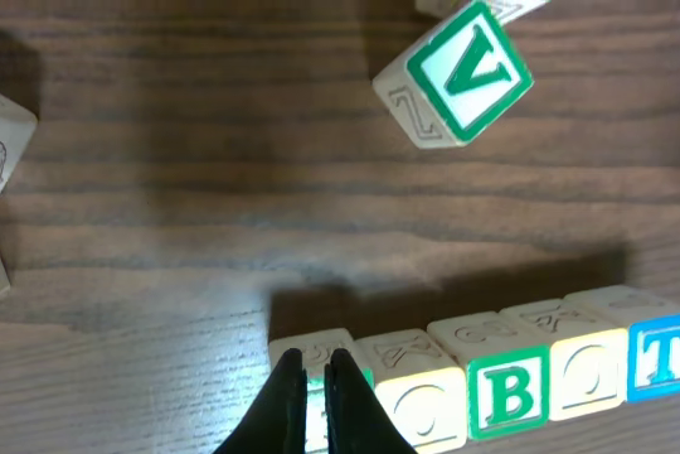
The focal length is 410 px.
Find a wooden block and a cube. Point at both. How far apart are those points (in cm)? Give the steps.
Wooden block: pixel (664, 325), depth ≈ 14.1 cm
Cube: pixel (588, 342), depth ≈ 13.7 cm
Gap across the image ≈ 3.0 cm
Depth gap = 14.1 - 13.7 = 0.4 cm
Total distance = sqrt(gap across the image^2 + depth gap^2) = sqrt(3.0^2 + 0.4^2) = 3.0 cm
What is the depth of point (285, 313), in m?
0.148
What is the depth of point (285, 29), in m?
0.132
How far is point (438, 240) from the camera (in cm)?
15.4
